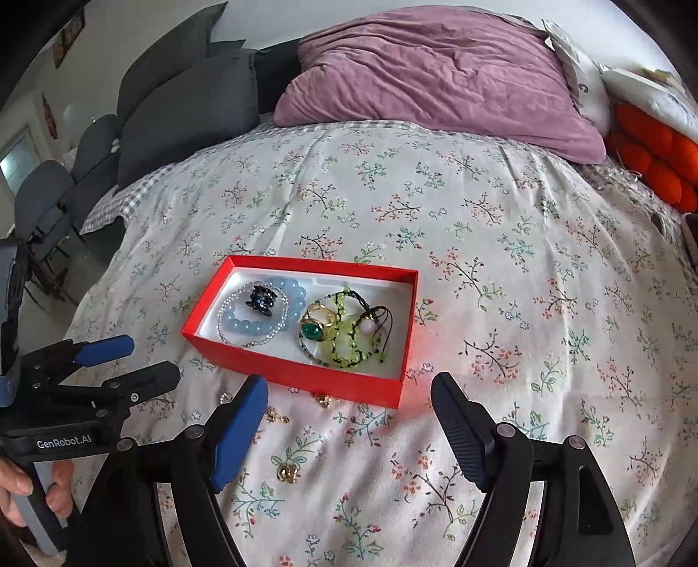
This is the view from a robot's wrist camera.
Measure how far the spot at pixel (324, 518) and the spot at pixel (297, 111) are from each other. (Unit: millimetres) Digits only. 716
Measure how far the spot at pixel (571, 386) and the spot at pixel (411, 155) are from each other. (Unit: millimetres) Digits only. 357
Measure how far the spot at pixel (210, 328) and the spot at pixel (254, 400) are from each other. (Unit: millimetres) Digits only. 142
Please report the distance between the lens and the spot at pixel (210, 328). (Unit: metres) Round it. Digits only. 0.21
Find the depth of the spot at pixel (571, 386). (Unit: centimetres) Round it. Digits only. 17
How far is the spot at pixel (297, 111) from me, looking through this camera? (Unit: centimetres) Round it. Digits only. 51
